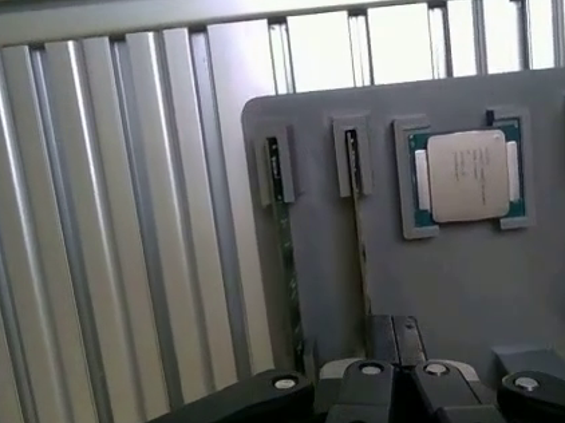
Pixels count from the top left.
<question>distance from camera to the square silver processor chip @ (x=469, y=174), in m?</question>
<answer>0.249</answer>
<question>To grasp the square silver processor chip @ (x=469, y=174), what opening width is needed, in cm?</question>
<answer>3.7</answer>
